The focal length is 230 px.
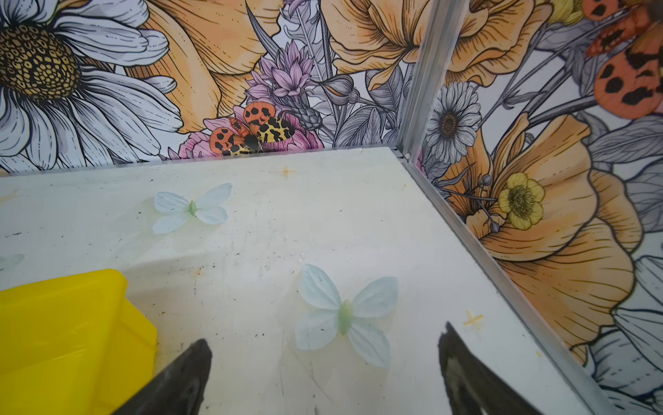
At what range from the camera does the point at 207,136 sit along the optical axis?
41.1cm

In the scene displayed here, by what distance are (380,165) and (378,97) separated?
0.128 m

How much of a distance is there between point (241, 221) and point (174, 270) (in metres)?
0.089

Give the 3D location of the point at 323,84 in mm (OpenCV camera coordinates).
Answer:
(-3, -212, 397)

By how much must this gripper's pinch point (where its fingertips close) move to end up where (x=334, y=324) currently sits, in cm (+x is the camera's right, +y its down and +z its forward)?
(0.9, 4.3, 12.4)

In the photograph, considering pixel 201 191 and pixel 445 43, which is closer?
pixel 201 191

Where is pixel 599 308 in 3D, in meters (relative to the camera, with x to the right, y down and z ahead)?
(0.269, 0.082, 0.227)

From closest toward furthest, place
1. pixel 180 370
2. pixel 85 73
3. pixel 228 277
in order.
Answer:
pixel 180 370, pixel 228 277, pixel 85 73

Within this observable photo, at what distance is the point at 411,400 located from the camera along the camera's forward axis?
0.592 feet

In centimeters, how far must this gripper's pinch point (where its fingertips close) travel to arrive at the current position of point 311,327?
13.0

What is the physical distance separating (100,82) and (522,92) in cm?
55.8

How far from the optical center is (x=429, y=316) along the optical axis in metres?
0.226

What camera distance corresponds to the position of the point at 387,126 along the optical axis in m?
0.471

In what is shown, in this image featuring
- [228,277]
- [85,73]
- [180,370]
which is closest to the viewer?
[180,370]

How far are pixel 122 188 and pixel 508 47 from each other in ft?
1.786

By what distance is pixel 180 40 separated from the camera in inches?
12.69

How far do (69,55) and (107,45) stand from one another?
4.9cm

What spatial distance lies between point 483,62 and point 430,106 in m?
0.107

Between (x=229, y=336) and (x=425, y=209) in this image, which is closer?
(x=229, y=336)

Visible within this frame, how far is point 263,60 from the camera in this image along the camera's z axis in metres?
0.356

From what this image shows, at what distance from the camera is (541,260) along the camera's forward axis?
27.3cm

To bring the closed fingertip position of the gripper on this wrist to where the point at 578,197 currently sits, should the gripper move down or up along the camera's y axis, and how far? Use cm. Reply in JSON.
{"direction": "up", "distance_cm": 7.0}

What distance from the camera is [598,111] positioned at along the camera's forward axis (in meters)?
0.211

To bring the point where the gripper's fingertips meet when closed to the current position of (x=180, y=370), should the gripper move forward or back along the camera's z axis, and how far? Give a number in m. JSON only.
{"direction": "back", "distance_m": 0.018}

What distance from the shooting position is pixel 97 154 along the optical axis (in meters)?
0.392

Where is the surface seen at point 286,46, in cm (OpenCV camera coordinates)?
(-5.9, -24.3, 35.2)

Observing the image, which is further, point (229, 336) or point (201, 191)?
point (201, 191)
